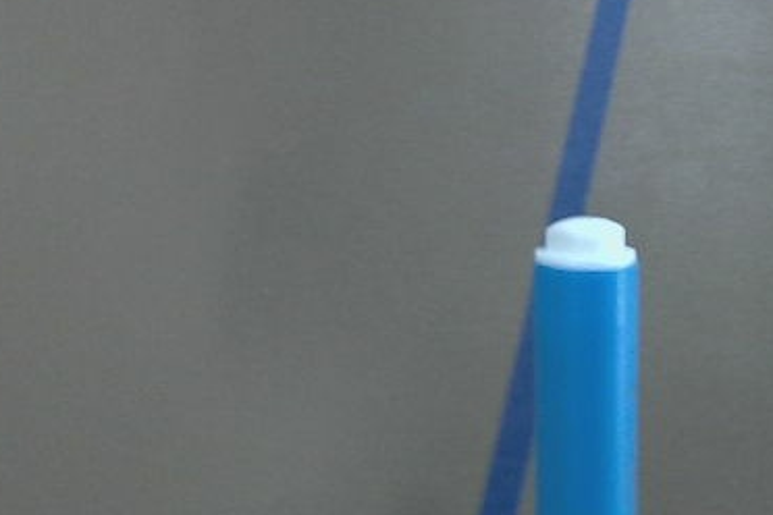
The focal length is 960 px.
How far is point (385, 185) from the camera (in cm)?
28.4
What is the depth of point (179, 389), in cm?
26.4
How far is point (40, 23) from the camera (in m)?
0.30
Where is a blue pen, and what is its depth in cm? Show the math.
Pixel: (587, 273)
Edges: (537, 441), (634, 441)
Size in the image = 634 − 537 = 97 px
Real size ≈ 1.6 cm
Distance from the camera = focal length × real size ÷ size in the image = 960 × 1.6 ÷ 97 = 15.8 cm
